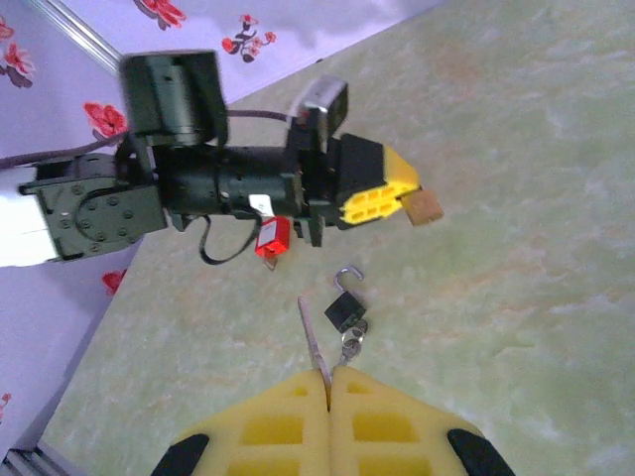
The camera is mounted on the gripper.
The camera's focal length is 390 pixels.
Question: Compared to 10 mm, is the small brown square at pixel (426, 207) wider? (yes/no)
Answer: Yes.

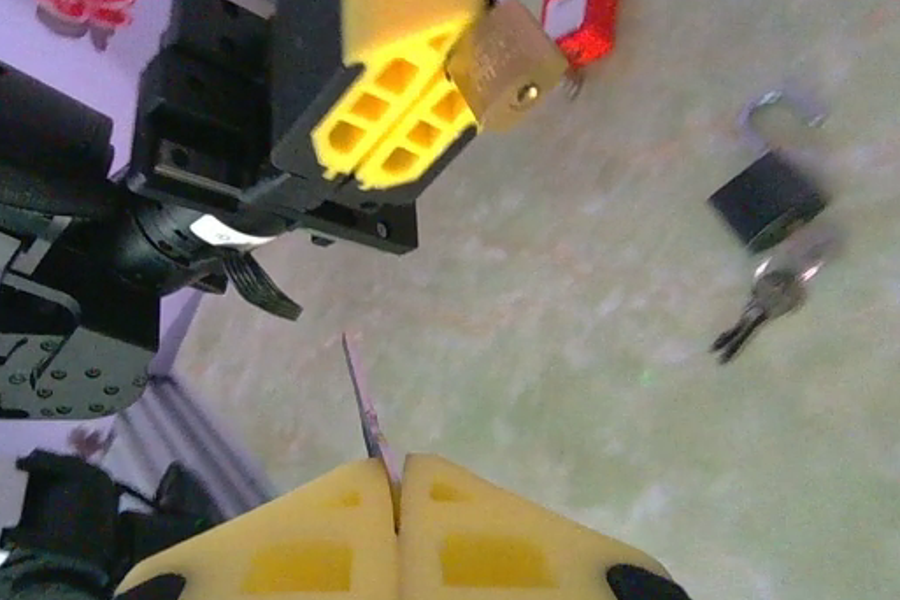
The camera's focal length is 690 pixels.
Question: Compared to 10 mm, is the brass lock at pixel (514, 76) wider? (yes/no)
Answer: Yes.

